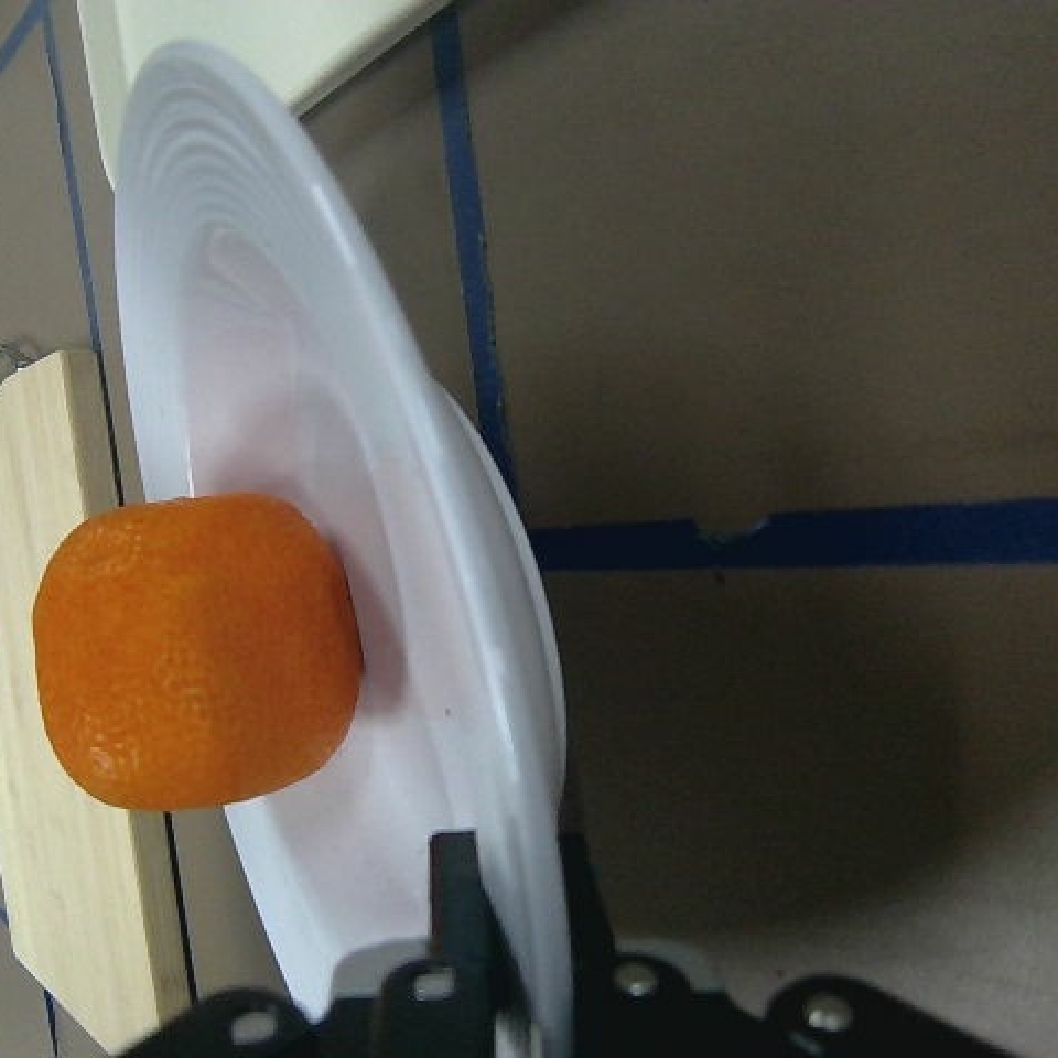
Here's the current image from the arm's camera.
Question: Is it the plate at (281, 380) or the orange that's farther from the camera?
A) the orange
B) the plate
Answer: B

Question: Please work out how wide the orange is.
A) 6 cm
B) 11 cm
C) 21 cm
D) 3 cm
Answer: A

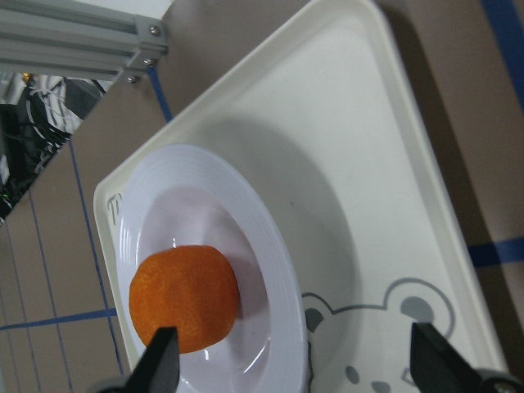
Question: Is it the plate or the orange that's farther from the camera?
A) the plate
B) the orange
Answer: A

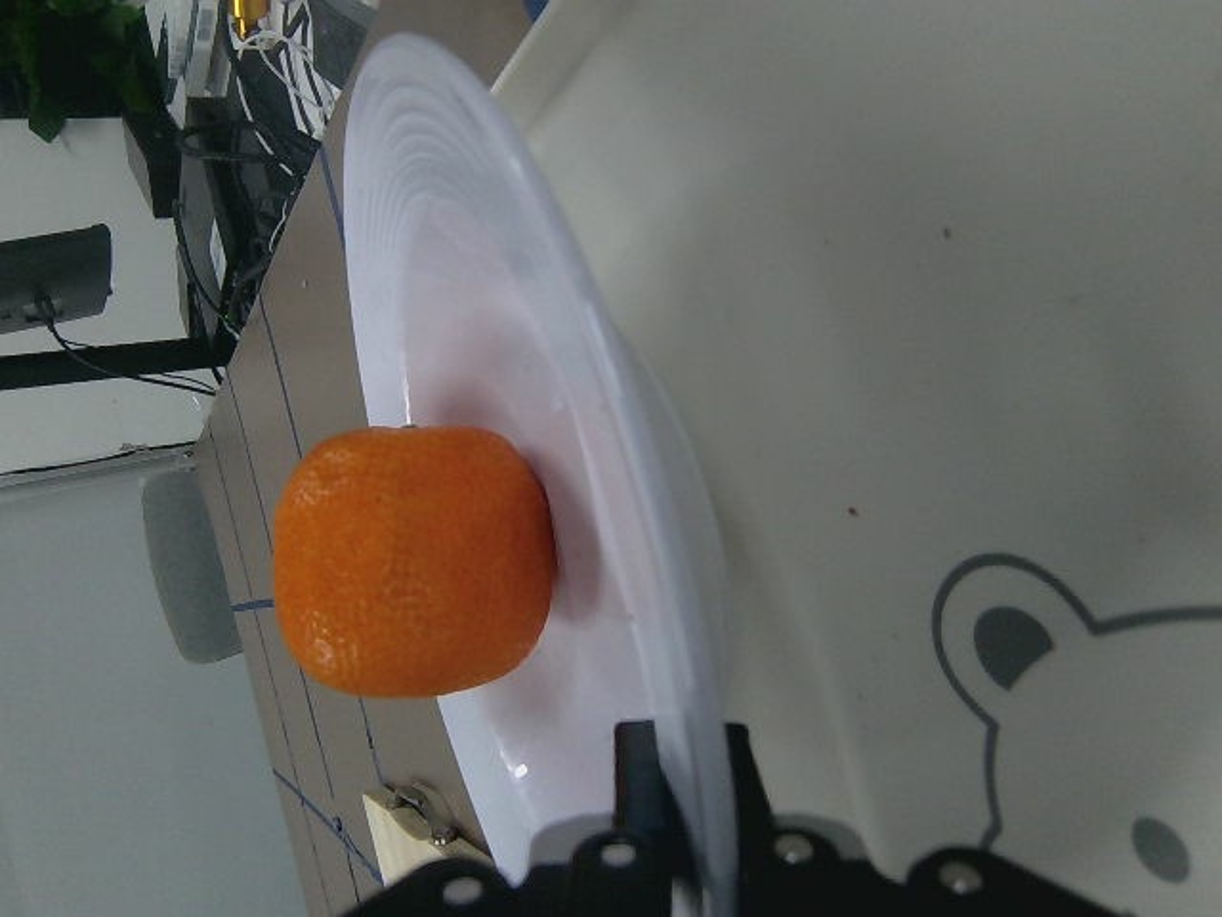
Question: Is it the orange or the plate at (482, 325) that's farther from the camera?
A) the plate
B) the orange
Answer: A

